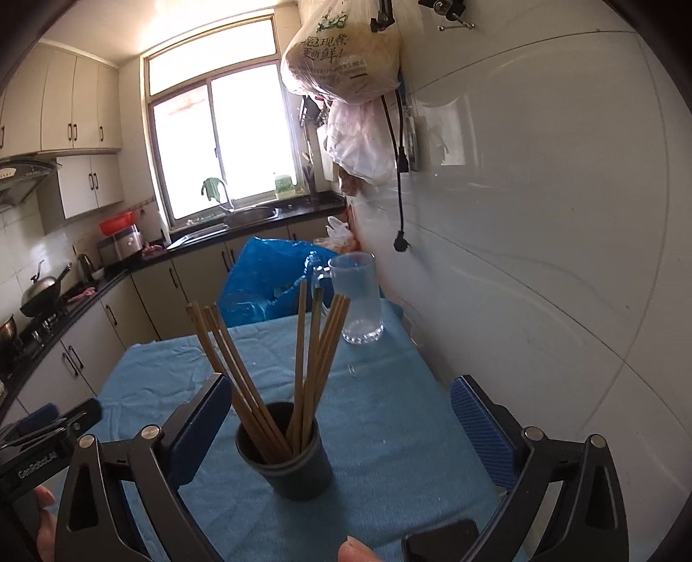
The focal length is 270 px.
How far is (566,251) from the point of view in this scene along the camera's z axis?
202 mm

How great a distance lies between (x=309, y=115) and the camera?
1.293 metres

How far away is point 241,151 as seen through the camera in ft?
5.564

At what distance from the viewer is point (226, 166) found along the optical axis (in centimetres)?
172.9

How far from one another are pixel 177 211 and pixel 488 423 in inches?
92.69

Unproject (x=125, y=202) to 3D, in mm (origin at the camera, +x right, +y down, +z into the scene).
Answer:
(-1764, -802, 1530)

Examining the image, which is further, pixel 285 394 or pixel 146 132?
pixel 146 132

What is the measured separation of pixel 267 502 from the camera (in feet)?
0.770

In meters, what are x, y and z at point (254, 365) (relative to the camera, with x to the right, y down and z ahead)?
(-0.159, 0.122, 0.464)

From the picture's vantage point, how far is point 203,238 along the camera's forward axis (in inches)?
53.91

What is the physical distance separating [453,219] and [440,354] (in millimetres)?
336

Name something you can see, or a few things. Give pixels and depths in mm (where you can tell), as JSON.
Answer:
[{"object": "white tiled wall", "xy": [539, 258], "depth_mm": 246}, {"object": "clear glass mug", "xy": [359, 298]}, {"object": "blue cloth", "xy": [388, 431], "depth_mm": 310}, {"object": "dark grey cup", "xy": [288, 464], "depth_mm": 195}, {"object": "small paper clip", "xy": [352, 369], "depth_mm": 422}]

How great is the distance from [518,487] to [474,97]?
1.340 feet

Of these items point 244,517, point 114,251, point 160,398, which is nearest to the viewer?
point 244,517

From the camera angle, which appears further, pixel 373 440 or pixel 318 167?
pixel 318 167

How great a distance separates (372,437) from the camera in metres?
0.307

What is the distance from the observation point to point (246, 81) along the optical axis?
1424 mm
